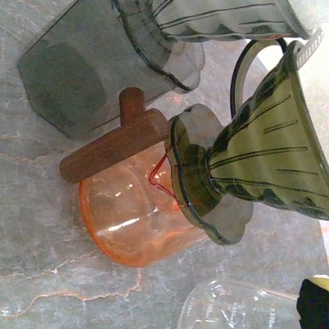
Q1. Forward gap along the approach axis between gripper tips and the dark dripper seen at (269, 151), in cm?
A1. 7.7

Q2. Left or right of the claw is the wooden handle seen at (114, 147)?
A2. left

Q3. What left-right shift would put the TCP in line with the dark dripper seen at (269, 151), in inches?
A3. right 2.5

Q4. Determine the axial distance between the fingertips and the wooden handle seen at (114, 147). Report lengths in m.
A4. 0.115

